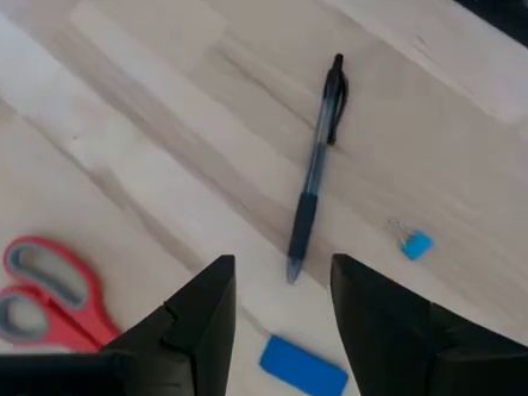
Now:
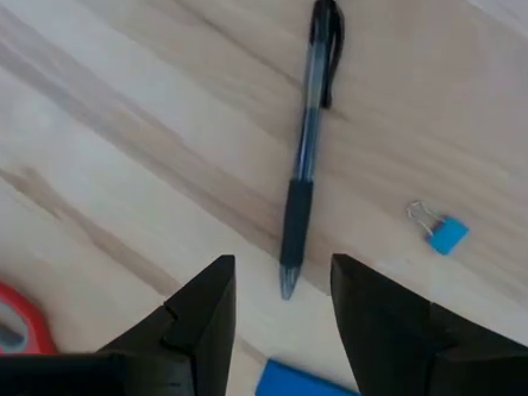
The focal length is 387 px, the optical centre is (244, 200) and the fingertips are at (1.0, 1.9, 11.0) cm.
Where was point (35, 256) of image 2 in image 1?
[101, 235]
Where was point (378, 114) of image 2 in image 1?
[369, 152]
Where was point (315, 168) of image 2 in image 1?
[320, 186]
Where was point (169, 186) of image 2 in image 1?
[208, 191]
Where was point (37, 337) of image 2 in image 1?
[93, 299]
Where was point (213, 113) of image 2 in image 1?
[247, 141]
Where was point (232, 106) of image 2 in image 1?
[262, 137]
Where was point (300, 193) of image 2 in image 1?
[307, 204]
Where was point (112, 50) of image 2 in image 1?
[179, 91]
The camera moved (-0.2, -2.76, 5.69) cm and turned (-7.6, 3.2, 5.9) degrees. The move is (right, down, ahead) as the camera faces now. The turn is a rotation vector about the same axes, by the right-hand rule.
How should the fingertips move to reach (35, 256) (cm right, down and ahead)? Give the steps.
In image 1: (101, 235)
Lens distortion: small
Without the rotation = (101, 235) rotated by (7.6, -3.2, -5.9) degrees = (79, 200)
Disparity in y = 200 - 256 = -56 px
Pixels from centre = 200 - 200 = 0 px
Depth = (focal length * move down - pixels from centre * move ahead) / disparity = (387 * (-2.76) - 0 * 5.69) / (-56) = (-1068.12 - 0) / (-56) = -1068.12 / (-56) = 19.1 cm
Right of the camera = (x - centre x) * depth / focal length = (35 - 244) * 19.1 / 387 = -10.3 cm
Down from the camera = (y - centre y) * depth / focal length = (256 - 200) * 19.1 / 387 = 2.8 cm
From the fingertips = (right, down, depth) - fingertips = (-10.3, 2.8, 19.1) - (1.0, 1.9, 11.0) = (-11.3, 0.9, 8.1) cm
Between the fingers? no
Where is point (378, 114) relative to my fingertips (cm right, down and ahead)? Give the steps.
In image 1: (369, 152)
Lens distortion: small
Without the rotation = (369, 152) rotated by (7.6, -3.2, -5.9) degrees = (340, 88)
Disparity in x = 340 - 378 = -38 px
Pixels from centre = 340 - 244 = 96 px
Depth = (focal length * move right - pixels from centre * move ahead) / disparity = (387 * (-0.2) - 96 * 5.69) / (-38) = (-77.4 - 546.24) / (-38) = -623.64 / (-38) = 16.4 cm
Right of the camera = (x - centre x) * depth / focal length = (378 - 244) * 16.4 / 387 = 5.7 cm
Down from the camera = (y - centre y) * depth / focal length = (114 - 200) * 16.4 / 387 = -3.6 cm
From the fingertips = (right, down, depth) - fingertips = (5.7, -3.6, 16.4) - (1.0, 1.9, 11.0) = (4.7, -5.5, 5.4) cm
Between the fingers? no
